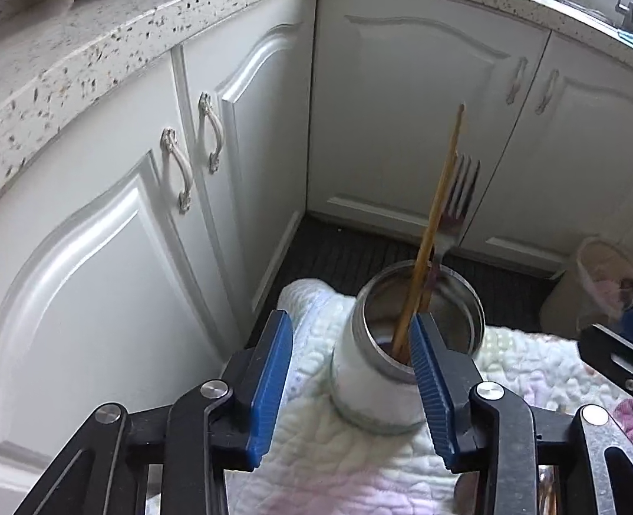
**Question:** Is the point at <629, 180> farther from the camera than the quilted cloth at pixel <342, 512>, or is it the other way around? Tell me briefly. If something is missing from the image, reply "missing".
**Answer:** It would be the point at <629, 180>.

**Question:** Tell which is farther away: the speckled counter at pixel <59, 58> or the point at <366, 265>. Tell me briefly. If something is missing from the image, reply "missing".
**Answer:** It would be the point at <366, 265>.

